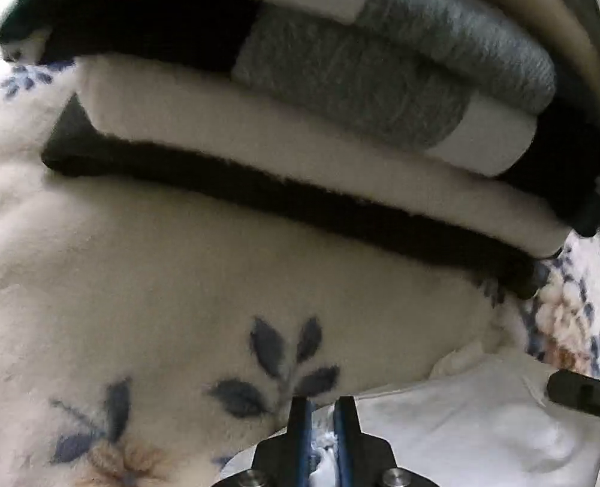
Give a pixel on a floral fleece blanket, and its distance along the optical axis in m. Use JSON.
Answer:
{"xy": [15, 322], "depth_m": 0.100}

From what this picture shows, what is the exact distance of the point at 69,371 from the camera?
0.10 m

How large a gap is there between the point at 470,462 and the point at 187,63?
0.20 m

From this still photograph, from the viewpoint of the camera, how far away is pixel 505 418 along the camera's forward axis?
156 millimetres

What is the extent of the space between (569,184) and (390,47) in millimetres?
106

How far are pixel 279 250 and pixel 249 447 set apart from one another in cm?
8.2

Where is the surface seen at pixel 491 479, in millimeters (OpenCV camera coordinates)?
(96, 114, 136)

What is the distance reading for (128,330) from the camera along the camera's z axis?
11.8 centimetres

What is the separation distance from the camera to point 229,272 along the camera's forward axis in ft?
0.47

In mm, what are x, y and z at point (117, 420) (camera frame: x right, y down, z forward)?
(-63, 56, 102)

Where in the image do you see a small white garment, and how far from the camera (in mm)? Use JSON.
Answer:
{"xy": [466, 430], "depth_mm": 146}

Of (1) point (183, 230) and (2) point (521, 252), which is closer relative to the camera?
(1) point (183, 230)

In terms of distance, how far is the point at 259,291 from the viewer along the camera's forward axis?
0.478ft

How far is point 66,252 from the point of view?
119mm

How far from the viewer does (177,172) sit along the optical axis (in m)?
0.14

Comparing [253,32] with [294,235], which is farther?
[294,235]

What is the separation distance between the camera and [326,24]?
3.32 inches

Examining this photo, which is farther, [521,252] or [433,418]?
[521,252]

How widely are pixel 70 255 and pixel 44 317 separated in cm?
2.5
